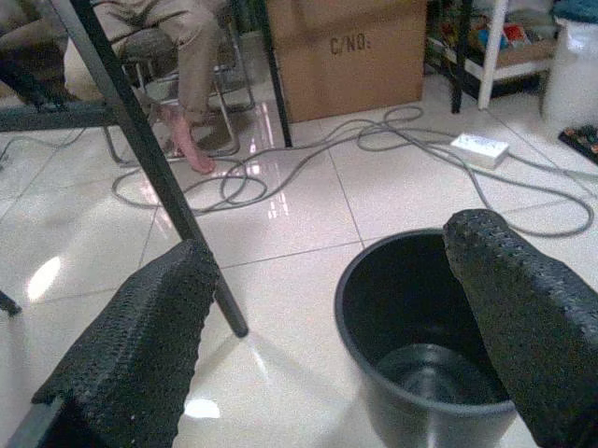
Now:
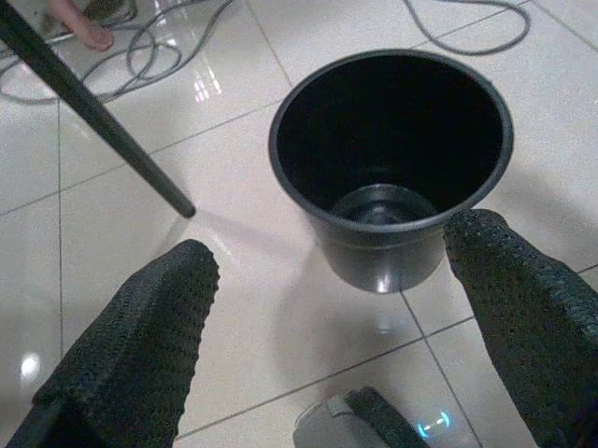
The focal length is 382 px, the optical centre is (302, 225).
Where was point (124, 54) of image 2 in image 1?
[220, 180]
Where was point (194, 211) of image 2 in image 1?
[247, 331]
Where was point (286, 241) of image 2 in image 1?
[329, 383]
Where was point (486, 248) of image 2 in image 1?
on the gripper
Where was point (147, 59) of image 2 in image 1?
[237, 187]
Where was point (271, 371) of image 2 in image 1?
out of view
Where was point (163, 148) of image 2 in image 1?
[233, 266]
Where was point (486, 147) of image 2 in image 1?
hidden
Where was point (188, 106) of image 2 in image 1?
[262, 234]
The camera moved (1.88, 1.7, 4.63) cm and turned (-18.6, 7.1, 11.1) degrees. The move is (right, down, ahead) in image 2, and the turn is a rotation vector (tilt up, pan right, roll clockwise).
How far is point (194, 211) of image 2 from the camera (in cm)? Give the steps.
Same point in image 1: (247, 331)
Lens distortion: small
Corrected for the turn = (247, 331) rotated by (18.6, -7.1, -11.1) degrees = (210, 219)
Shift in x = 210 - 194 = 16 px
Pixels from centre = 210 - 302 = -92 px
Depth = (focal length × move right - pixels from centre × move ahead) / shift = (382 × 1.88 - (-92) × 4.63) / 16 = (718.16 - (-425.96)) / 16 = 1144.12 / 16 = 71.5 cm
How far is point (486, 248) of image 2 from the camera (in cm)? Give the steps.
Same point in image 1: it moves with the camera, so can't triangulate
Depth ≈ 7.9 cm
